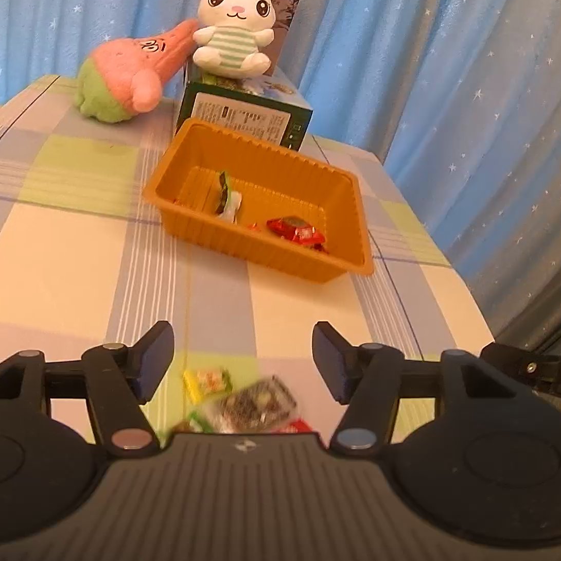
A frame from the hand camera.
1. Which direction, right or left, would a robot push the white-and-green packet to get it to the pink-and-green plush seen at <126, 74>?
left
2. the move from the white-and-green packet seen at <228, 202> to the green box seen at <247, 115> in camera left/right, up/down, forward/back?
right by 1.0 in, up by 5.6 in and forward by 3.3 in
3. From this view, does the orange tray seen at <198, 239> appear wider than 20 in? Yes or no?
no
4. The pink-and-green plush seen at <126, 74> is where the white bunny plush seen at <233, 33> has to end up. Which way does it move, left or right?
left
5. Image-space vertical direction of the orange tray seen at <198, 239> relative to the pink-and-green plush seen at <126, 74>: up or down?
down
